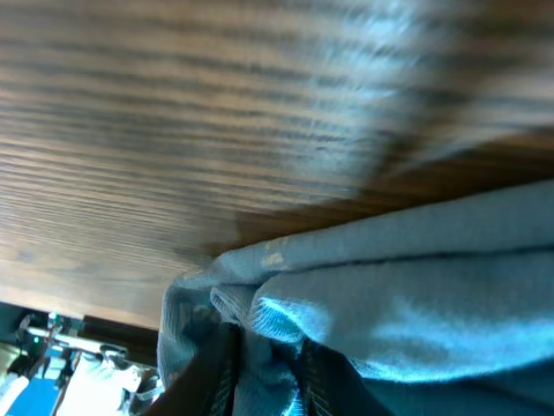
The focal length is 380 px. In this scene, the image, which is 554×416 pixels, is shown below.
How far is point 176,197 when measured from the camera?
0.242 feet

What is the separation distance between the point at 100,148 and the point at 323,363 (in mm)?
56

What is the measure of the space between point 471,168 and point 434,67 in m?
0.02

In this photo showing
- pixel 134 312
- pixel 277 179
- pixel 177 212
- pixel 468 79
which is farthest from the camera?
pixel 134 312

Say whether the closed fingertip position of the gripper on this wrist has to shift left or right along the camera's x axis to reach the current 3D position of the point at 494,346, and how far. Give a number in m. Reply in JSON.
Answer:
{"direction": "right", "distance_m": 0.038}

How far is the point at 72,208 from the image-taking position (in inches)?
3.66

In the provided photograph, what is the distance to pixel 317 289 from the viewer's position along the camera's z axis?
0.07 m

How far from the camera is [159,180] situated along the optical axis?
6.9cm

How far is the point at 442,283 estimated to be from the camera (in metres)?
0.06

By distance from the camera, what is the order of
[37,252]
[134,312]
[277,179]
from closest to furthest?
[277,179]
[37,252]
[134,312]

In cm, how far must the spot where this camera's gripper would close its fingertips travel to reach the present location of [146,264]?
5.6

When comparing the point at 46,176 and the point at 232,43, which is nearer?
the point at 232,43

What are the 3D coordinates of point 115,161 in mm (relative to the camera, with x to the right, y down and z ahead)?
(-29, -8, 66)

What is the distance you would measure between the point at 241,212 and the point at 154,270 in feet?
0.24

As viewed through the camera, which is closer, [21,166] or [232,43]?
[232,43]

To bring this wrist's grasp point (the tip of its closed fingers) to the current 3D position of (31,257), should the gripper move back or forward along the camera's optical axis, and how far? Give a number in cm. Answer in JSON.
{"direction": "forward", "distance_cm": 6.5}

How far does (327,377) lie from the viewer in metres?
0.07

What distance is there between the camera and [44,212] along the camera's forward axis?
10.1cm

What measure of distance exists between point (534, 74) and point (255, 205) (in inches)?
1.84

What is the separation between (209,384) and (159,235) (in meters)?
0.04

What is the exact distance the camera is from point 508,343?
0.06 m

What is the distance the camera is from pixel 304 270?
0.250ft

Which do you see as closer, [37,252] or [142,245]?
[142,245]

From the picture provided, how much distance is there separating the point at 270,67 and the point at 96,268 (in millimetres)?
139

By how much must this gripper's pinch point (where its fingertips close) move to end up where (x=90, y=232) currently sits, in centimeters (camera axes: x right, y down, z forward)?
(-5.2, -2.7, 1.3)

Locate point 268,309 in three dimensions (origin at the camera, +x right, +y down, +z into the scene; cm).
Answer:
(-0.2, 2.1, 7.9)

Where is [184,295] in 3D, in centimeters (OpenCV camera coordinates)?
(-2.7, 2.5, 10.9)
